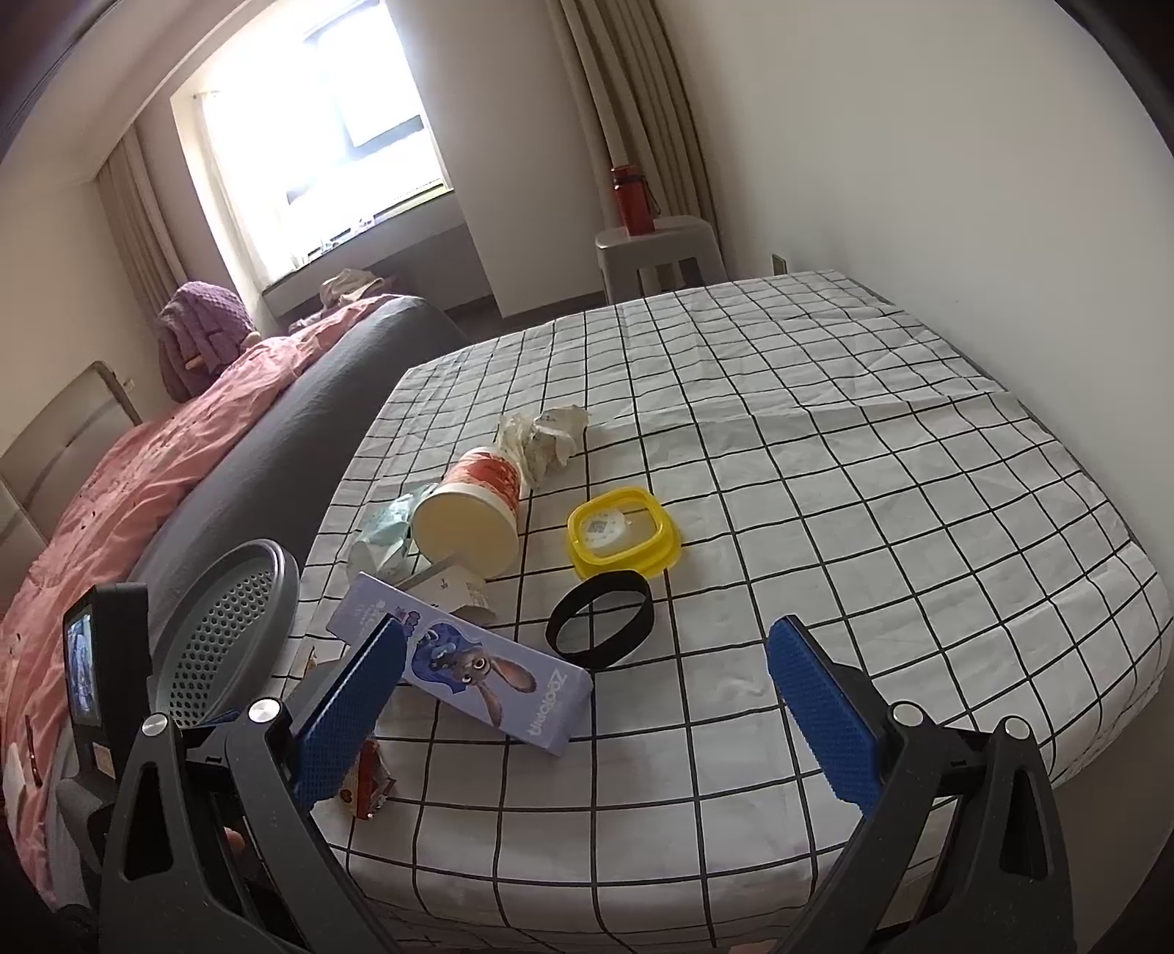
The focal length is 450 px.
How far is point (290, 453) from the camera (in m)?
0.64
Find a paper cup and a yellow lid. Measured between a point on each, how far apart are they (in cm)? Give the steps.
Paper cup: at (467, 518), depth ≈ 27.6 cm
Yellow lid: at (596, 544), depth ≈ 28.2 cm
Gap across the image ≈ 8.3 cm
Depth gap = 28.2 - 27.6 = 0.6 cm
Distance = √(gap across the image² + depth gap²) = √(8.3² + 0.6²) = 8.3 cm
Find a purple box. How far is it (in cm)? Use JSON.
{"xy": [519, 690], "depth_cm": 19.2}
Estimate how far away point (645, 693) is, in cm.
21.1
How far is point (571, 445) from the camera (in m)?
0.35
